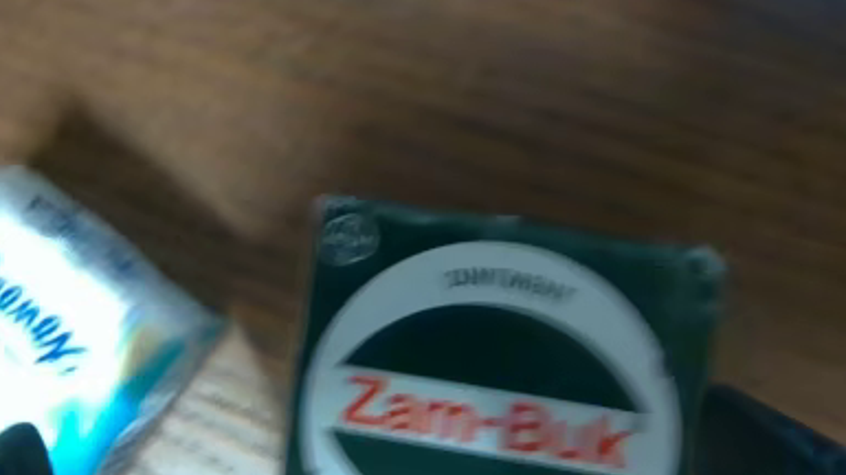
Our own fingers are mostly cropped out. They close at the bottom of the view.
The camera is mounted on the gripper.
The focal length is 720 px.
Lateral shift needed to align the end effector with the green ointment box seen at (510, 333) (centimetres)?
Right 2.4 centimeters.
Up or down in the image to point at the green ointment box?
Up.
